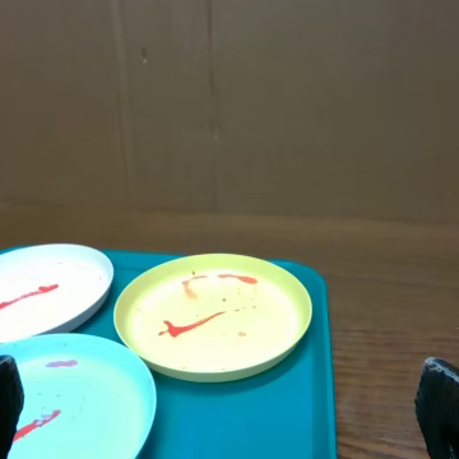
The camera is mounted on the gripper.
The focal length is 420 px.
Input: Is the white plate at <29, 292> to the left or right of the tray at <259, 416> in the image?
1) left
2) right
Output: 1)
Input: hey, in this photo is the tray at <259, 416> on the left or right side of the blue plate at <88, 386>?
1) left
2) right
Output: 2)
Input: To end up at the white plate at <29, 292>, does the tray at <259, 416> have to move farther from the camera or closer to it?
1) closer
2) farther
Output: 2)
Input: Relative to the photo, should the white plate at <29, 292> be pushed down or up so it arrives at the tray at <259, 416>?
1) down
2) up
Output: 1)
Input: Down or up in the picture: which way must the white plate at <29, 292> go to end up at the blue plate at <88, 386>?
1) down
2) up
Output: 1)
